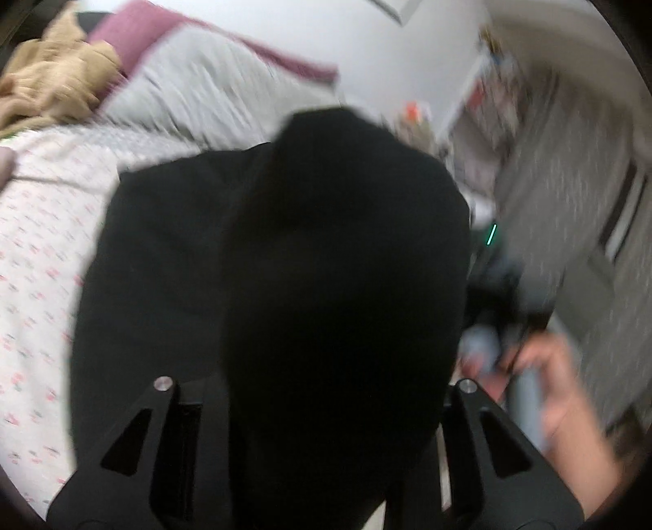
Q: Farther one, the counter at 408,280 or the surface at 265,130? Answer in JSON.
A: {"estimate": null}
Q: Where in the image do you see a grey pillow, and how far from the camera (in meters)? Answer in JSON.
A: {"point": [195, 94], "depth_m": 0.61}
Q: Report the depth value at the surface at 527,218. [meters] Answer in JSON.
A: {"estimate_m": 1.63}
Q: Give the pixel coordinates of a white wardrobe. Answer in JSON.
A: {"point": null}
